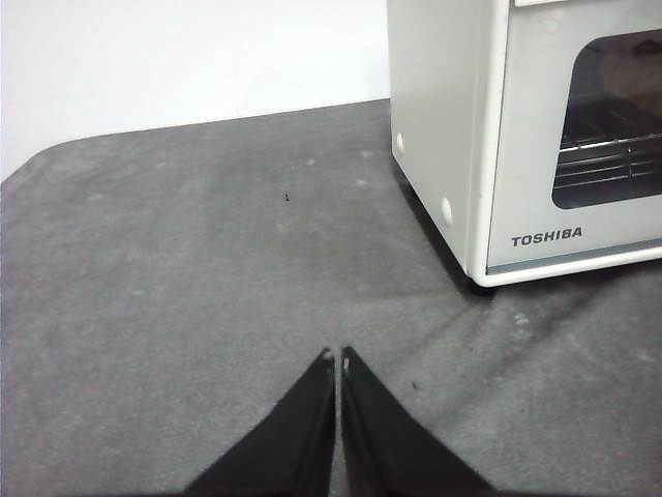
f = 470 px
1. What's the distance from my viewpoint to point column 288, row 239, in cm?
39.6 centimetres
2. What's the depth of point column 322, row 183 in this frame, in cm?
48.1 centimetres
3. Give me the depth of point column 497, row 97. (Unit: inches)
8.6 inches
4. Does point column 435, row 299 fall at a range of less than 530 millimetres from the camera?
yes
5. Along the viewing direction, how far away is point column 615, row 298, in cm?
29.7 centimetres
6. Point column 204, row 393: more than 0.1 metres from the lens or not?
yes
